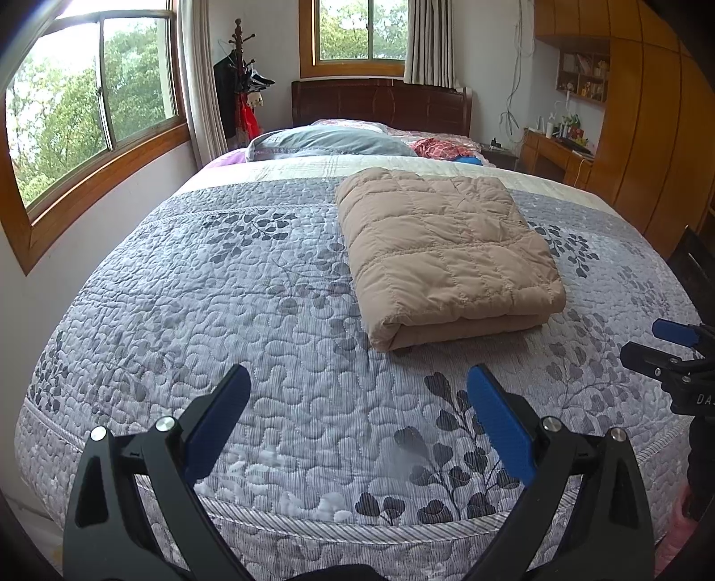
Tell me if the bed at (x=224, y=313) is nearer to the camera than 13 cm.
No.
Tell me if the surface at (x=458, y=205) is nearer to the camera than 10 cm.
No.
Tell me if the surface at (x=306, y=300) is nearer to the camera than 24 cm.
No.
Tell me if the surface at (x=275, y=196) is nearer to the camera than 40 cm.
No.
